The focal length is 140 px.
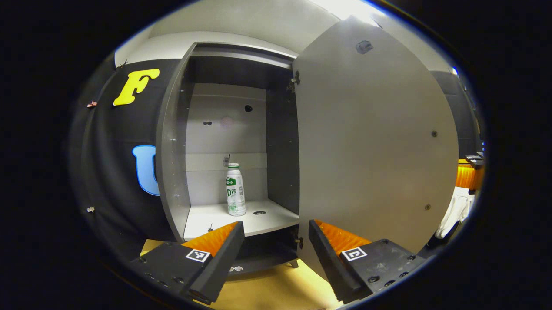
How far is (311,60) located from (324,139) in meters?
0.259

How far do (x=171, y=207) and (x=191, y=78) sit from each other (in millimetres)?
504

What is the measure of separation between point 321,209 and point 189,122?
0.617 metres

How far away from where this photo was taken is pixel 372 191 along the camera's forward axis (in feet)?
0.616

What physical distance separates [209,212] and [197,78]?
644 millimetres

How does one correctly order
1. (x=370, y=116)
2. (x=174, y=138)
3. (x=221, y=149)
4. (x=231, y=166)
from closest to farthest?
(x=370, y=116) < (x=174, y=138) < (x=231, y=166) < (x=221, y=149)

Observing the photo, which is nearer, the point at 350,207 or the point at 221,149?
the point at 350,207

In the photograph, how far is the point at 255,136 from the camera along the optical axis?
2.115 ft

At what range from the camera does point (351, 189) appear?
23.0cm

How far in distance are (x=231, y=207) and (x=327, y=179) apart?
1.150 ft

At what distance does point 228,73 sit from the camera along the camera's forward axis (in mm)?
450

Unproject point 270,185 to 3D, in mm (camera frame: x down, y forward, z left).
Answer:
(162, 633, 25)

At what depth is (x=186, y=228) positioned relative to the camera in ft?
0.967

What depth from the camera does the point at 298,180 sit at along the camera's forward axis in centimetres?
42.8

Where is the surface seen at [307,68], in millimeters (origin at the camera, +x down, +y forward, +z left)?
(-281, 318, -89)

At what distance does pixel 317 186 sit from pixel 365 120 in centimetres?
20.3

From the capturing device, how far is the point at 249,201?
616mm

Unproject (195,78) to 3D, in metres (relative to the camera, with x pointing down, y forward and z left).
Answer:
(-0.384, 0.449, 0.351)

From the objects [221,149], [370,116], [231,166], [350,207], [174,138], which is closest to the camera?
[370,116]

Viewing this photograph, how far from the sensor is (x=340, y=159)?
0.256m

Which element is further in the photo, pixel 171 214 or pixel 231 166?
pixel 231 166

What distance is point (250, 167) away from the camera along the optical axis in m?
0.627

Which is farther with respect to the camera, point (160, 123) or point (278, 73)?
point (278, 73)
